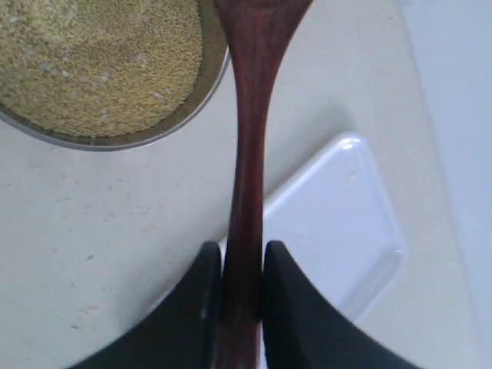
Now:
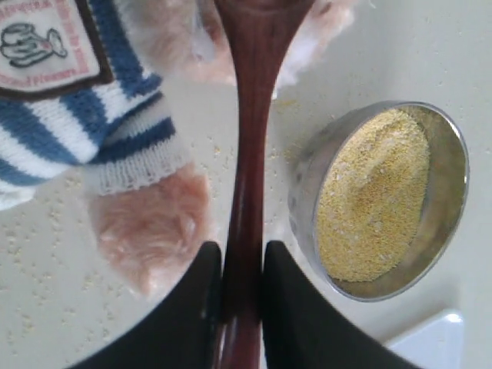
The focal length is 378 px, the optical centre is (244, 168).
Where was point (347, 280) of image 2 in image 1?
[106, 135]
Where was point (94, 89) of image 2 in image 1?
out of view
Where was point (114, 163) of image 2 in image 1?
out of view
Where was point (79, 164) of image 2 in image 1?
out of view
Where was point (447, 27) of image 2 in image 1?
out of view
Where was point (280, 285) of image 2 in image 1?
on the gripper
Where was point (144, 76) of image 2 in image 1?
out of view
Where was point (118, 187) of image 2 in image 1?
out of view
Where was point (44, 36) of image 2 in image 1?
out of view
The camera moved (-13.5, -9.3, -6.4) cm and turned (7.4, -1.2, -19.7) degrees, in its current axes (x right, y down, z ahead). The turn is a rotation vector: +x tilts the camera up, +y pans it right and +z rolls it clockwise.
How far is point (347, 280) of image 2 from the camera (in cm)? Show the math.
In image 1: (106, 135)
Lens distortion: small
With the camera's turn undone = (106, 135) rotated by (-7.4, 1.2, 19.7) degrees = (127, 141)
Parallax in x = 127 - 347 = -220 px
Pixels from centre = 127 - 244 = -117 px
Depth = (focal length · move right - pixels from centre · move ahead) / parallax = (378 · (-13.5) - (-117) · (-6.4)) / (-220) = (-5103 - 748.8) / (-220) = -5851.8 / (-220) = 26.6 cm
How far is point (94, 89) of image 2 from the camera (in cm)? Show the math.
In image 1: out of view, so can't triangulate
Depth by eye ≈ 12.2 cm
